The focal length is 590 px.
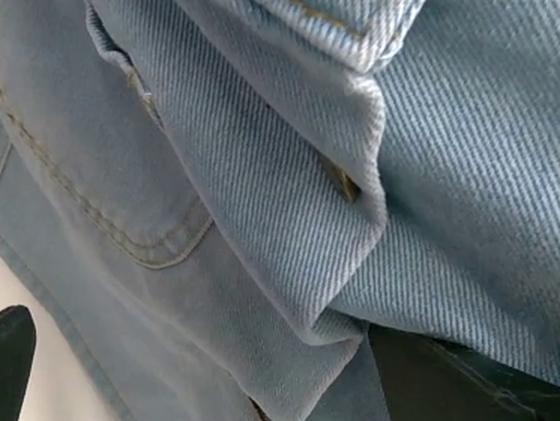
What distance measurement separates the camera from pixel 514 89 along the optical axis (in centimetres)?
10.4

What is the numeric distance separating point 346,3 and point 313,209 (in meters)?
0.041

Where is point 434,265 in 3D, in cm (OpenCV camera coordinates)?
(3.0, 1.1, 11.9)

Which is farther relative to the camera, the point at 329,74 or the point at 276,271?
the point at 276,271

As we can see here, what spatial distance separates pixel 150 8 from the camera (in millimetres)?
126

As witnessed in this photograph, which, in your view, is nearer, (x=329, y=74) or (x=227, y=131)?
(x=329, y=74)

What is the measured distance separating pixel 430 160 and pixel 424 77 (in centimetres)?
1.4

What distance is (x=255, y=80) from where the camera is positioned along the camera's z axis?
4.51 inches

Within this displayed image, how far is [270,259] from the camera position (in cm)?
12.5

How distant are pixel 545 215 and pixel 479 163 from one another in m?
0.014

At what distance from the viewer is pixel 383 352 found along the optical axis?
0.144 metres

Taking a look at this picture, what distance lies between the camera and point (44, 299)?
0.359m

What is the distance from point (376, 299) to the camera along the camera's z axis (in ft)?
0.403

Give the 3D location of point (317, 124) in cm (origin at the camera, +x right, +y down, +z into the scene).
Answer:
(0.7, -1.6, 11.0)

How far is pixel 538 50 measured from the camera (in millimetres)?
100

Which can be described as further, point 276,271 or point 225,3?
point 276,271

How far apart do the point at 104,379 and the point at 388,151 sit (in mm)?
286

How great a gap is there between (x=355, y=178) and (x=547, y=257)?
36 millimetres

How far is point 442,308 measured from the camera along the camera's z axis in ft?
0.390

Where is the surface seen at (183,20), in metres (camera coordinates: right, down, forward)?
(-0.020, -0.040, 0.124)
